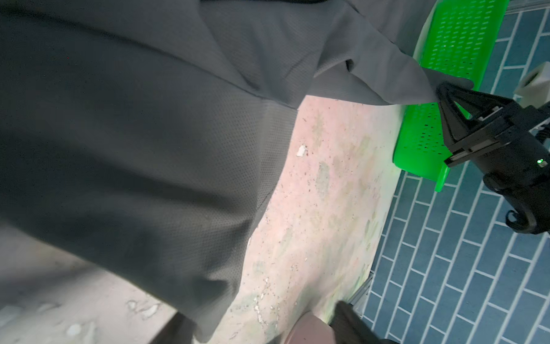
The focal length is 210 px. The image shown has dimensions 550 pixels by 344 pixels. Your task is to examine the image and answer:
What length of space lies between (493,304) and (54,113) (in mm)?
892

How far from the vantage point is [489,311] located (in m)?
0.560

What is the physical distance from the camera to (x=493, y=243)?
558 mm

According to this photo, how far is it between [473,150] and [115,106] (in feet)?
1.214

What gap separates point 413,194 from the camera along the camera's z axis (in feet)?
2.183

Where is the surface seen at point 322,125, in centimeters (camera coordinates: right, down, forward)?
(4.9, -4.5, 22.6)

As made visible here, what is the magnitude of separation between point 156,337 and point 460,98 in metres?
0.418

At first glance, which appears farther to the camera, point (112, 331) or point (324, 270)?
point (324, 270)

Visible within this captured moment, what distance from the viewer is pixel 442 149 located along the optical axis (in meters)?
0.437

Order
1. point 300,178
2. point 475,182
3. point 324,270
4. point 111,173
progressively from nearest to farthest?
1. point 111,173
2. point 300,178
3. point 324,270
4. point 475,182

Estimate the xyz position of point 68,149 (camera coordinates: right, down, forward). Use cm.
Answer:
(-7.5, -0.8, 7.1)

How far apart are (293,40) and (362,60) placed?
0.124 m

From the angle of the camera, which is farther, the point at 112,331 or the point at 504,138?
the point at 504,138

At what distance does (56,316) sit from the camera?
0.079 meters

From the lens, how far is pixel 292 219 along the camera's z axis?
22.5 centimetres

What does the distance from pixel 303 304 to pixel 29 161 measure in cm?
34.0

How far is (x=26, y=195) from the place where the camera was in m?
0.065

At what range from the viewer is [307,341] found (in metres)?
0.277

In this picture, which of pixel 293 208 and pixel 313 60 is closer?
pixel 313 60

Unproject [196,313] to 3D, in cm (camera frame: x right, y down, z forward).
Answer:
(-3.9, 6.6, 9.4)

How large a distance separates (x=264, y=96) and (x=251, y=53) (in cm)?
2.3

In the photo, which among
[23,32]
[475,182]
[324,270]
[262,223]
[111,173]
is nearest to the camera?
[23,32]

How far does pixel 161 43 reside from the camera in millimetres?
82
